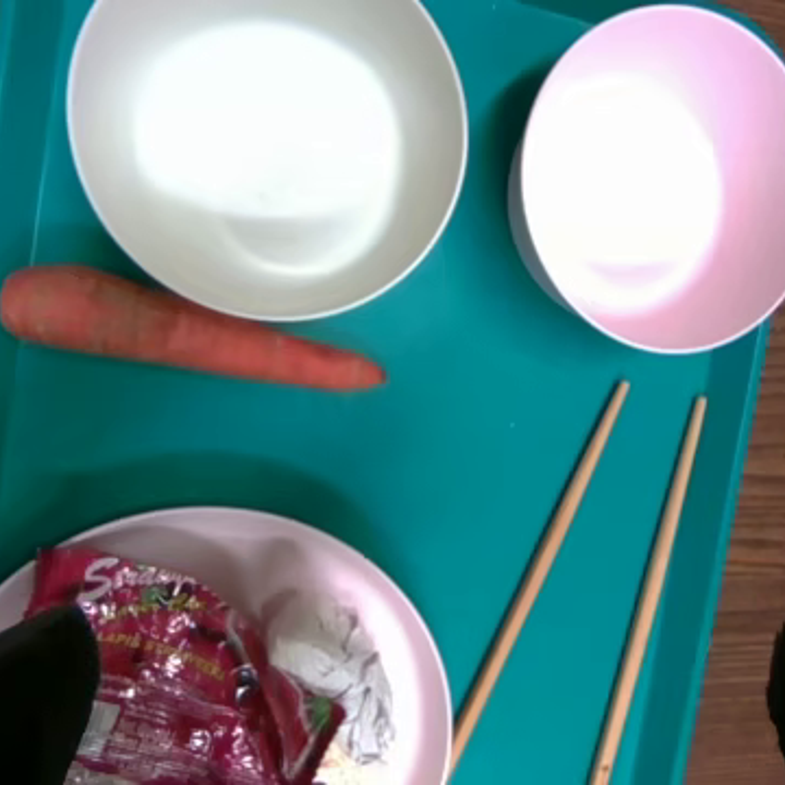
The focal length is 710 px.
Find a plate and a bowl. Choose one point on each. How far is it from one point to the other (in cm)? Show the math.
Plate: at (247, 552), depth ≈ 25.7 cm
Bowl: at (267, 112), depth ≈ 24.8 cm
Gap across the image ≈ 15.7 cm
Depth gap = 25.7 - 24.8 = 0.9 cm
Total distance = √(gap across the image² + depth gap²) = √(15.7² + 0.9²) = 15.7 cm
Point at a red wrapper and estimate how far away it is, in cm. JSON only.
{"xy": [208, 720], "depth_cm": 24.5}
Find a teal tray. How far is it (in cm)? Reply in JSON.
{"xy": [421, 467], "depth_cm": 28.3}
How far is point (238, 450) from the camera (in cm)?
26.5
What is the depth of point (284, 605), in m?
0.26
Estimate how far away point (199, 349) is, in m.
0.24
